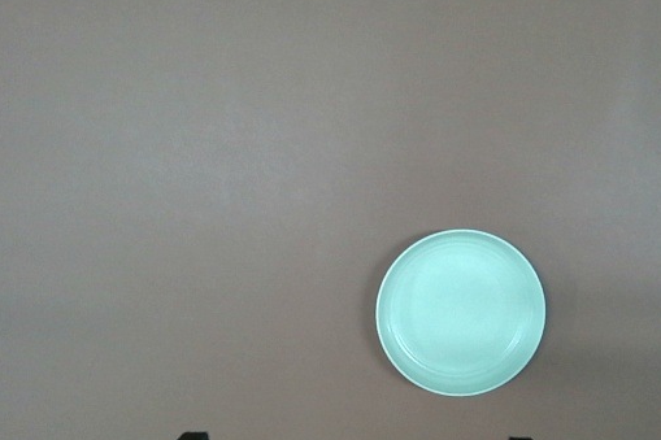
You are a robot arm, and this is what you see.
Let's figure out how wide the plate seen at (460, 305) is.
=> approx. 7.8 inches
What distance is the plate seen at (460, 305) from the camera at?
=> approx. 24.1 inches
